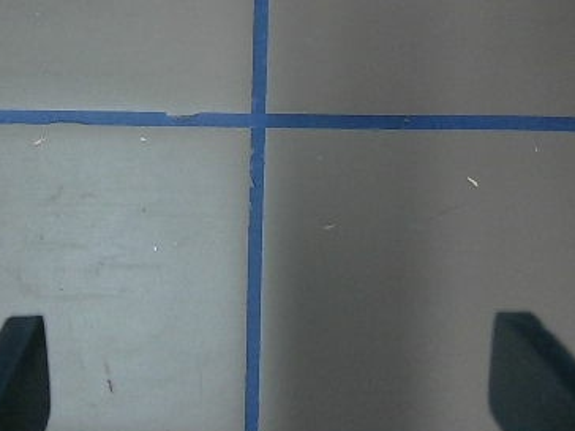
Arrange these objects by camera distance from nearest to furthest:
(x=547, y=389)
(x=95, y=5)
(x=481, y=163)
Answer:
1. (x=547, y=389)
2. (x=95, y=5)
3. (x=481, y=163)

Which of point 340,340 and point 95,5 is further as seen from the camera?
point 340,340

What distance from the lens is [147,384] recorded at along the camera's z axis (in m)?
0.539

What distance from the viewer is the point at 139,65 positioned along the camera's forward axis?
0.496 metres

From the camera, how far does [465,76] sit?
509 millimetres

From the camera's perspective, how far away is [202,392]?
21.35 inches

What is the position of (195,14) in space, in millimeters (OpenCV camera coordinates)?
(-63, -136, 491)

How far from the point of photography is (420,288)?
0.536 m

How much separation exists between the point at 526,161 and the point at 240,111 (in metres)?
0.199

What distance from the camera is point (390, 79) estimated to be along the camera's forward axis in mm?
507

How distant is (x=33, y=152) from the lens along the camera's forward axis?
0.503 m

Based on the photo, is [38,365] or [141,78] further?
[141,78]

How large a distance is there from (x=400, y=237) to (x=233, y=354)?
14.5 centimetres

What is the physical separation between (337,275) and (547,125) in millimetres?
176

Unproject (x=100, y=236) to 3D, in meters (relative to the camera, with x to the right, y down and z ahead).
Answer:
(-0.132, 0.015, 0.517)

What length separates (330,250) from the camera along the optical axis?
1.730 feet

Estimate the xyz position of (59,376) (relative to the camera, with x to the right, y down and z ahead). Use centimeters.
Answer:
(-16.5, 11.7, 53.5)

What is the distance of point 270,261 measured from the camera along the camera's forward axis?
527 millimetres

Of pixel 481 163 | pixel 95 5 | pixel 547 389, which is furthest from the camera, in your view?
pixel 481 163

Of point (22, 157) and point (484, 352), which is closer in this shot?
point (22, 157)

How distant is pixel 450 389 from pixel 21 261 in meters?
0.319

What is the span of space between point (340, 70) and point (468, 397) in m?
0.249

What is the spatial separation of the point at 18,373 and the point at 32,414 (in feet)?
0.046
